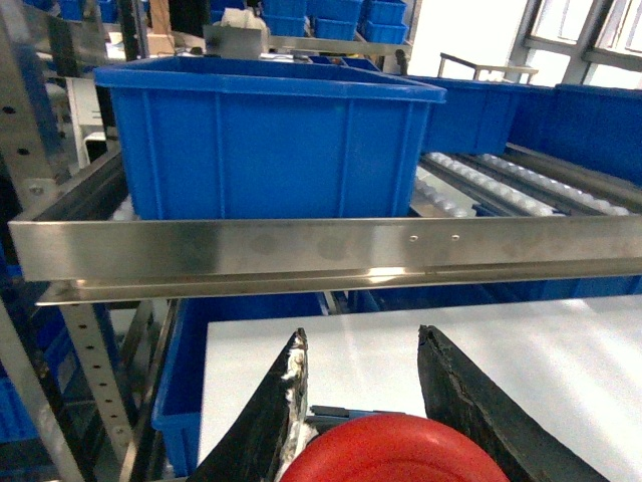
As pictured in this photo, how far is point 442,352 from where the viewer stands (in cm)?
8.5

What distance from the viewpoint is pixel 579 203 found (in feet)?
2.426

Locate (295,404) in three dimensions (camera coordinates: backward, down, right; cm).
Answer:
(-7.3, 2.8, -0.6)

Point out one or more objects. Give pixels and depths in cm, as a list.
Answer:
- red button (396,453): 6.4 cm

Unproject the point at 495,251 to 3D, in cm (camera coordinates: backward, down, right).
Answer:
(-53.4, 0.2, 21.7)

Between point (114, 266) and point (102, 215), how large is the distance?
0.162 meters

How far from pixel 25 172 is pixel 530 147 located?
1.089 metres

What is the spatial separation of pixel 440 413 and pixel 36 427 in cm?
84.8

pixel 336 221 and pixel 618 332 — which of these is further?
pixel 618 332

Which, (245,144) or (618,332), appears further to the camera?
(618,332)

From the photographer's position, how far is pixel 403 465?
0.065 m

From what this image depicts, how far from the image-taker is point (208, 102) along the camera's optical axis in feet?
1.222

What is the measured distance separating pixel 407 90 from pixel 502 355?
382mm

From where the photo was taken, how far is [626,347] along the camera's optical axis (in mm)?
609

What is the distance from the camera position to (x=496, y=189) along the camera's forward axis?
760 mm

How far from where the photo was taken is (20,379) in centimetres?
62.8

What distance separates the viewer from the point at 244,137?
0.393 metres

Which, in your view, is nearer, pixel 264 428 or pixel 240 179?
pixel 264 428
